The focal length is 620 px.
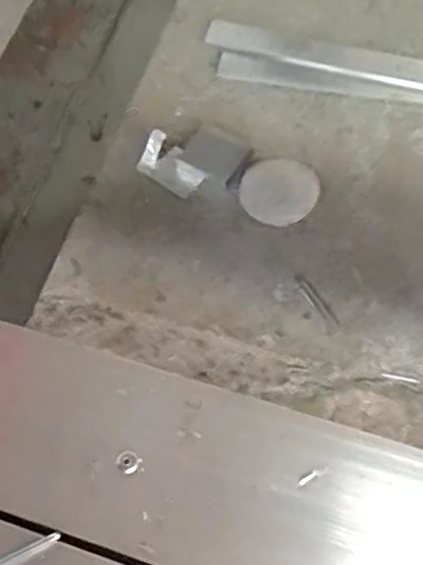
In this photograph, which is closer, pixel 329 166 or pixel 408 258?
pixel 408 258

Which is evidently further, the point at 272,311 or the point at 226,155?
the point at 226,155

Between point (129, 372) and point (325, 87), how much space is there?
2.844ft

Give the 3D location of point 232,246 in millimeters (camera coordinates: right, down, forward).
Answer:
(33, -54, 953)

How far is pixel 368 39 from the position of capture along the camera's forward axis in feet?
3.499

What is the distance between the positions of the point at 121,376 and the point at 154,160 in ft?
2.460

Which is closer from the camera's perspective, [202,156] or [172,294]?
[172,294]

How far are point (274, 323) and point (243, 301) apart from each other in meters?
0.057

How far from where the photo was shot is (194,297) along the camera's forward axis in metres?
0.907

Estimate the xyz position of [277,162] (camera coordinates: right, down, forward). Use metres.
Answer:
(0.102, -0.184, 0.958)

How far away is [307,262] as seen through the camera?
906mm

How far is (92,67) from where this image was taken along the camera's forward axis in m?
0.533

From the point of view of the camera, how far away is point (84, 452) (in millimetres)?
283

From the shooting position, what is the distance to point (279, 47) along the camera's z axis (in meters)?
1.087

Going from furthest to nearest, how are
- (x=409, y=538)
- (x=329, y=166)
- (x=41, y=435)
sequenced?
(x=329, y=166)
(x=41, y=435)
(x=409, y=538)

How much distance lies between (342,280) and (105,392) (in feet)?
2.130

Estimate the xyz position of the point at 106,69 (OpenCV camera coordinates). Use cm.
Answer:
(-8.7, -17.7, 53.6)

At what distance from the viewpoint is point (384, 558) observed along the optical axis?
9.79 inches

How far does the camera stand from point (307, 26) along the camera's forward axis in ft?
3.613

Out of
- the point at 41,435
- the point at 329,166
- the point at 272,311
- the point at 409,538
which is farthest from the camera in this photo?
the point at 329,166

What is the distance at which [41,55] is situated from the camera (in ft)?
1.812

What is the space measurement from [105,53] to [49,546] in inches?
15.84

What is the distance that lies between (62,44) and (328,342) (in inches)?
20.06
